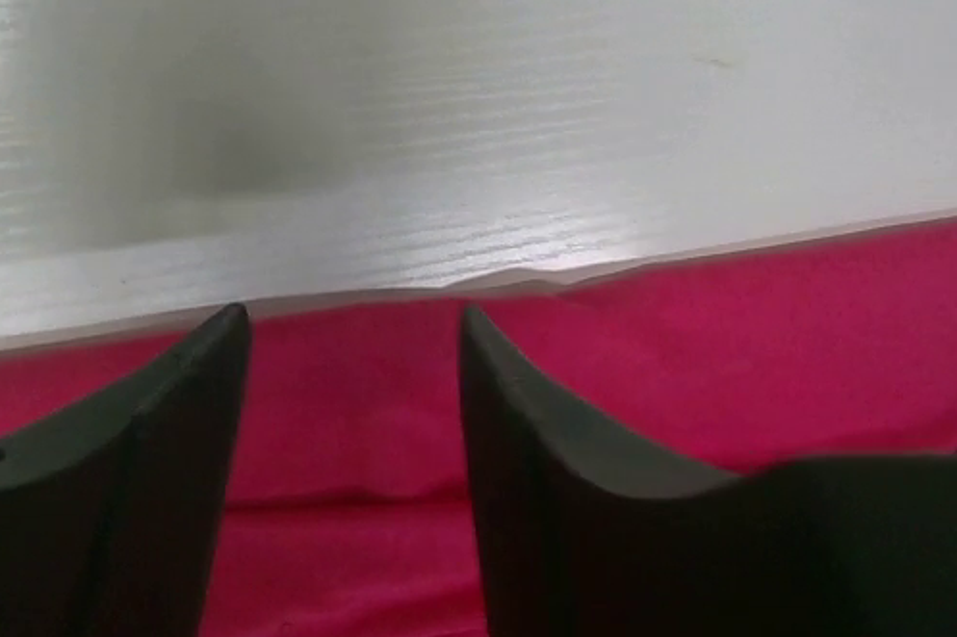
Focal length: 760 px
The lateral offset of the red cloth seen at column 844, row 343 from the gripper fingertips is 15.8 cm to the right.
